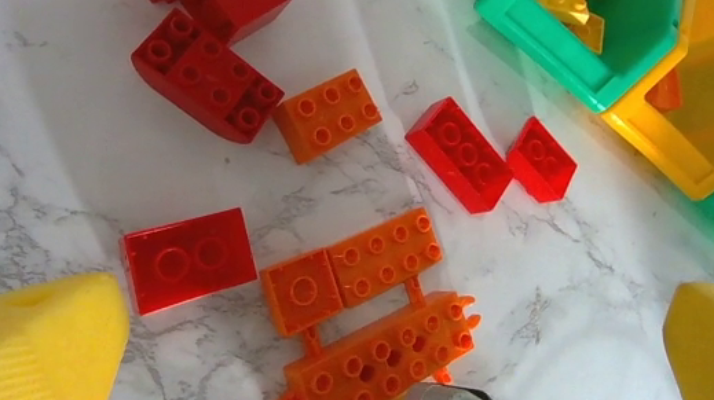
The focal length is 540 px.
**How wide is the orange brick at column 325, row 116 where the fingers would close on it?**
about 1.2 inches

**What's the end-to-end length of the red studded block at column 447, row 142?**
about 2.6 inches

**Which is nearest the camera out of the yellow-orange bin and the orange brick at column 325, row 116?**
the orange brick

